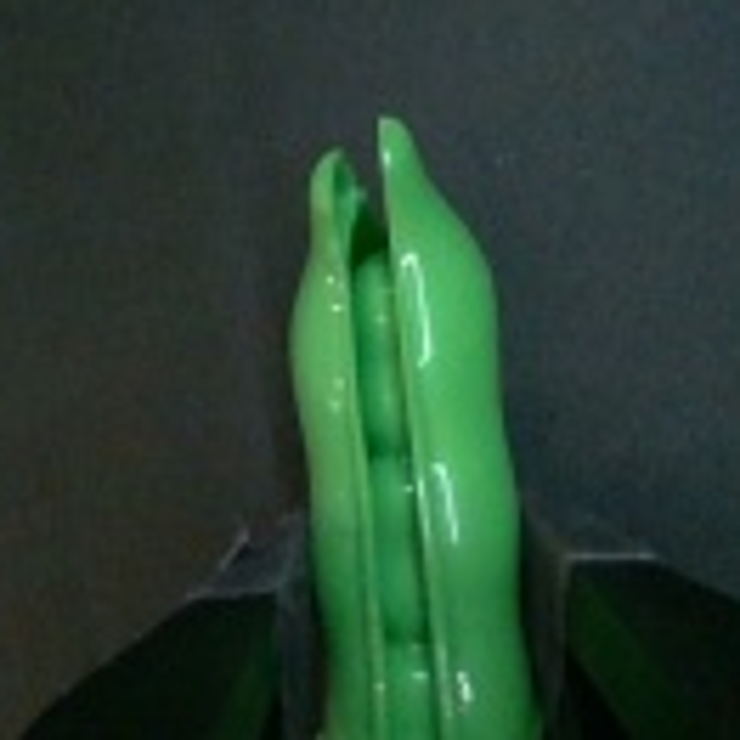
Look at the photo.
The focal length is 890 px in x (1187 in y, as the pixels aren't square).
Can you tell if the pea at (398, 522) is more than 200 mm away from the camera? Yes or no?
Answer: no
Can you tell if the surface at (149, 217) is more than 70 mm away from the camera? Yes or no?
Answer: yes
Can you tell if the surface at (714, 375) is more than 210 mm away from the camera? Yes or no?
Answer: no
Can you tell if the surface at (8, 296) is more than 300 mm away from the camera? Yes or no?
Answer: no
